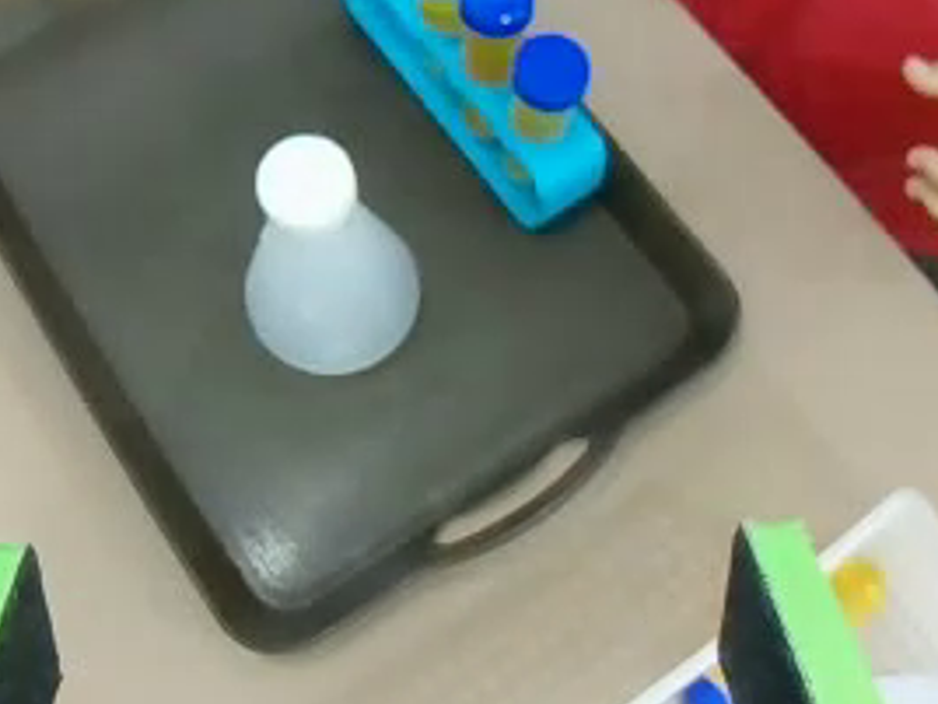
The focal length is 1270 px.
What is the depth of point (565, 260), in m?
0.626
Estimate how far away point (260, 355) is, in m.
0.615
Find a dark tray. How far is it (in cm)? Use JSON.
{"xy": [106, 110], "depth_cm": 67.9}
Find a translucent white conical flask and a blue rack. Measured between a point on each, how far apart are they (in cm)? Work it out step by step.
Translucent white conical flask: pixel (334, 285), depth ≈ 54.8 cm
Blue rack: pixel (544, 180), depth ≈ 59.0 cm
Difference in the image plane ≈ 10.7 cm
Depth difference = 59.0 − 54.8 = 4.2 cm
Distance = √(difference in the image plane² + depth difference²) = √(10.7² + 4.2²) = 11.5 cm
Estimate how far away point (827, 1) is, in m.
0.681
